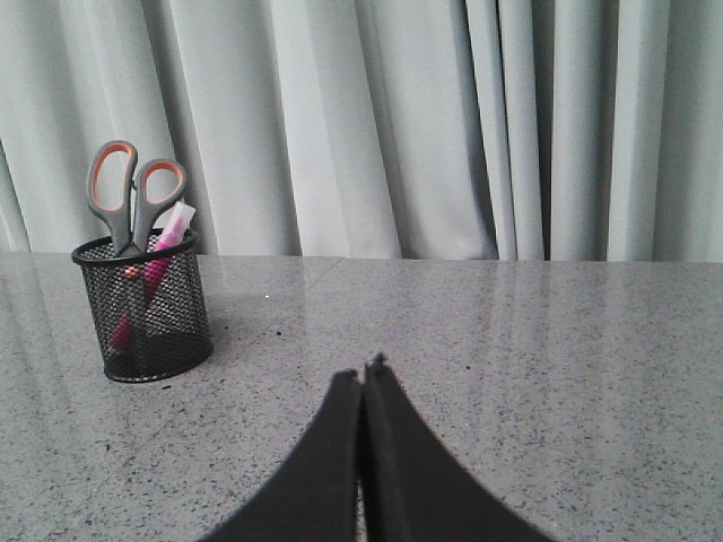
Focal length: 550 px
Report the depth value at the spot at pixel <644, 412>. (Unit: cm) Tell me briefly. Estimated at 32.9 centimeters.
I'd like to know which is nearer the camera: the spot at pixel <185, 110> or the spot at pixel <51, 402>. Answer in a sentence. The spot at pixel <51, 402> sits closer.
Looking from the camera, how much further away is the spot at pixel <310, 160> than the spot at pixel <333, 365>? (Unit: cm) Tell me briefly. 26.1 centimeters behind.
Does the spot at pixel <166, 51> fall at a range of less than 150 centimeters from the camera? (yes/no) Yes.
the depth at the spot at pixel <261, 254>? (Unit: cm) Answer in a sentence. Its depth is about 73.6 centimeters.
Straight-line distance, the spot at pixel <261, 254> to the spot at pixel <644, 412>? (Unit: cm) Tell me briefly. Around 51.7 centimeters, point to point.
